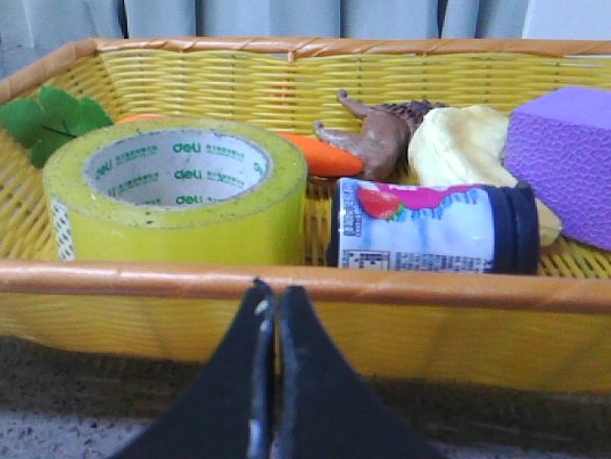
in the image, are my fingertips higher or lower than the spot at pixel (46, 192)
Lower
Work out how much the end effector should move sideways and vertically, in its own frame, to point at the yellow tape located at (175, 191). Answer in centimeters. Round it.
5 cm left, 4 cm down
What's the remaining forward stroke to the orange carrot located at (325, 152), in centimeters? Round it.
20 cm
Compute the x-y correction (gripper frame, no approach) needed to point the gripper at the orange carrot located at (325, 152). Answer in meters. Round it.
0.03 m right, 0.03 m down
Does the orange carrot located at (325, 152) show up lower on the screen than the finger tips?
No
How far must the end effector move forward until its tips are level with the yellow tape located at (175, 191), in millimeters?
169 mm
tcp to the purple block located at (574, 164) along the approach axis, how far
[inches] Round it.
6 in
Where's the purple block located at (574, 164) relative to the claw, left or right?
Right
